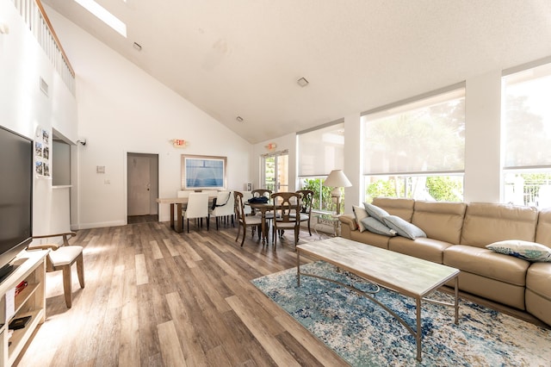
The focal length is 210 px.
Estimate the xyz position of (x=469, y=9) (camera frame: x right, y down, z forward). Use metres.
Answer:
(1.91, -1.71, 2.12)

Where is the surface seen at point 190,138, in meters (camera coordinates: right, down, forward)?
(-2.54, -1.35, 6.43)

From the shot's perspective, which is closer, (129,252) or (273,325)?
(273,325)

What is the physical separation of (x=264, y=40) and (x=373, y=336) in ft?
12.7

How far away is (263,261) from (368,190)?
2.42 metres

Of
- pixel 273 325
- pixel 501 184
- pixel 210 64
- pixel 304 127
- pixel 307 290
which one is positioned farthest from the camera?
pixel 304 127

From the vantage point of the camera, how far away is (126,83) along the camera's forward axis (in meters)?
5.54

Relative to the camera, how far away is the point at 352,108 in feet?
13.3

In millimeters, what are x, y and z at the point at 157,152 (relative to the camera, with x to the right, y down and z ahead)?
(-3250, -845, 5941)

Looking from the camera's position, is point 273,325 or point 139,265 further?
point 139,265

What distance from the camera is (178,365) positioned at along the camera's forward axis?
1318 mm

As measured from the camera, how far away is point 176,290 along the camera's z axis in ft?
7.31

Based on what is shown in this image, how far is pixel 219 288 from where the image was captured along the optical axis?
2.27 meters

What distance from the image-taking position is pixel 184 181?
6.34 m

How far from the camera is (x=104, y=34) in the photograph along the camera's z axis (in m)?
4.94

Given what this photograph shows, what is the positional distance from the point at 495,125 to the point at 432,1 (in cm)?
163

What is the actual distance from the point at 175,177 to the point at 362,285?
18.4ft

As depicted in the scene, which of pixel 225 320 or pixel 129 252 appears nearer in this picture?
pixel 225 320

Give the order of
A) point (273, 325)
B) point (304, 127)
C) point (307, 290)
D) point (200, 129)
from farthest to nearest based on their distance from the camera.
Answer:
point (200, 129)
point (304, 127)
point (307, 290)
point (273, 325)

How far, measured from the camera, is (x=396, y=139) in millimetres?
3613

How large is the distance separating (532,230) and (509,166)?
80 cm

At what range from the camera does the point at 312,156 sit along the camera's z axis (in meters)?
5.25

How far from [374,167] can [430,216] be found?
1285mm
